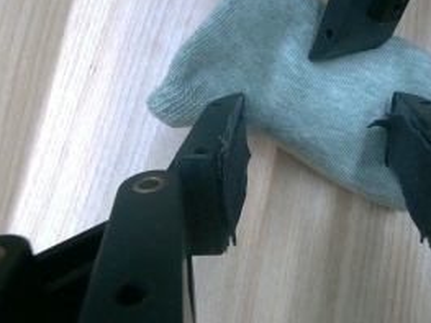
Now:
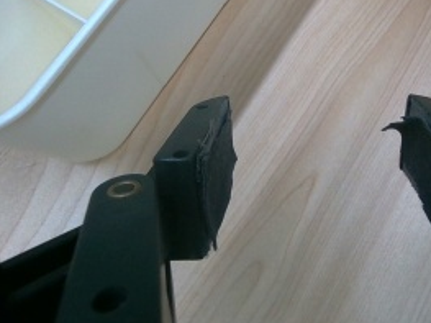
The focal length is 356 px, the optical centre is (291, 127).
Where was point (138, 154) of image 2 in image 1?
out of view
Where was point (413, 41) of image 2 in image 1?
hidden
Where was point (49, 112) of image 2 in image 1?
out of view
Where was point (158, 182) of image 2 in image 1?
on the gripper
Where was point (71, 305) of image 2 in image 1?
on the gripper
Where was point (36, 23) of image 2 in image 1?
out of view
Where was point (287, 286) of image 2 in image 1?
out of view
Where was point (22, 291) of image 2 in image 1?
on the gripper
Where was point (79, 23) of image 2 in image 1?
out of view
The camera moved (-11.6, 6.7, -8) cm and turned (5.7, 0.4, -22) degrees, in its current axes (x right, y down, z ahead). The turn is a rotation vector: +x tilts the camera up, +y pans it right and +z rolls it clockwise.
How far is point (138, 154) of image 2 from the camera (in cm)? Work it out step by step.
In image 1: out of view, so can't triangulate
Depth ≈ 17.7 cm
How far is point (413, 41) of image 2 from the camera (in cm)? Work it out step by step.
In image 1: hidden, so can't triangulate
Depth ≈ 20.2 cm
